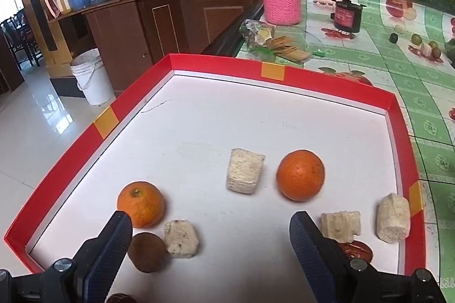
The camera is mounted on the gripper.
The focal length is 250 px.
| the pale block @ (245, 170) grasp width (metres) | 0.021 |
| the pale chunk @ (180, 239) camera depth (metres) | 0.135 |
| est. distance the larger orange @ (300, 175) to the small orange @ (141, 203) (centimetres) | 9.6 |
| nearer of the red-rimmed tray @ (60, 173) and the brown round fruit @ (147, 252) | brown round fruit |
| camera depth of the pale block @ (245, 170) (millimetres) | 151 |
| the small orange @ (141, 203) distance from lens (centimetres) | 14.1 |
